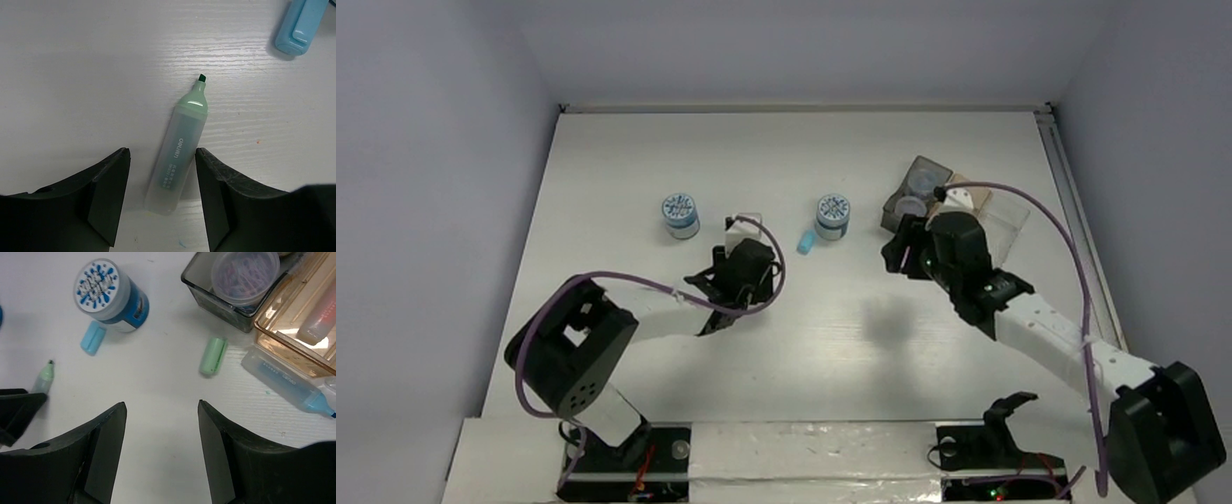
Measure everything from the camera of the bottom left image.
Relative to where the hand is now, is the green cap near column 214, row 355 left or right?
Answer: right
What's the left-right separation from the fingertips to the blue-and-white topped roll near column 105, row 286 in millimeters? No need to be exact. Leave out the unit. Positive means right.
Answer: -61
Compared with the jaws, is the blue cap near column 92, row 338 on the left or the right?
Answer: left
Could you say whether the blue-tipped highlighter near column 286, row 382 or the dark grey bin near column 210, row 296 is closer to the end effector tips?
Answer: dark grey bin
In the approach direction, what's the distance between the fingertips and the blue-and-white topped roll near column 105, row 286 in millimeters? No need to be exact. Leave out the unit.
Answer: 134
